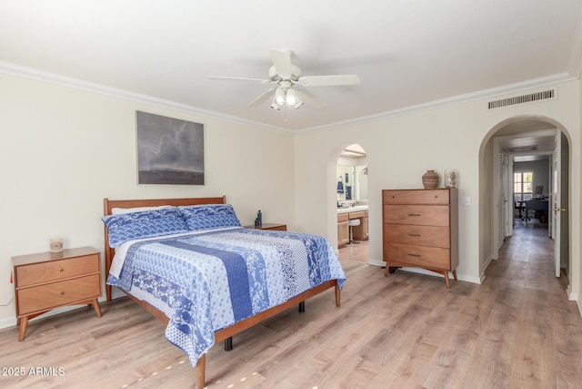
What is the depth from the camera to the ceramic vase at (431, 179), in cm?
399.0
